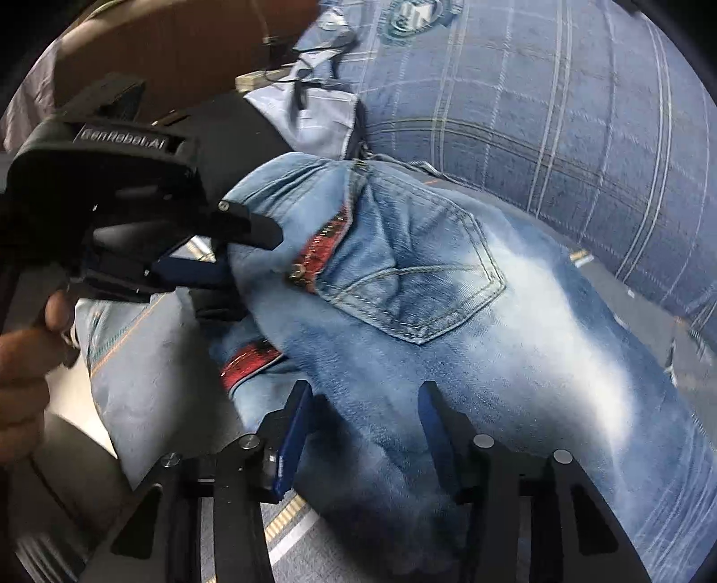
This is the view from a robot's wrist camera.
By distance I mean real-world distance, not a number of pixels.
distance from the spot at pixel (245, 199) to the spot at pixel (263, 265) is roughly 6.5 centimeters
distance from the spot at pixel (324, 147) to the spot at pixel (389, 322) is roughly 34.6 centimeters
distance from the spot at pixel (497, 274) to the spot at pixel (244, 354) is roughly 13.9 centimeters
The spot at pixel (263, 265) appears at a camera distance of 14.7 centimeters.
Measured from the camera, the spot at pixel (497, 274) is 13.6 centimeters away.
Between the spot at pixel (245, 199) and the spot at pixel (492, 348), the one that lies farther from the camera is the spot at pixel (245, 199).
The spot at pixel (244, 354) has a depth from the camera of 12.9 centimeters.
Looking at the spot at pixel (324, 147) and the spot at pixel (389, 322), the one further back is the spot at pixel (324, 147).
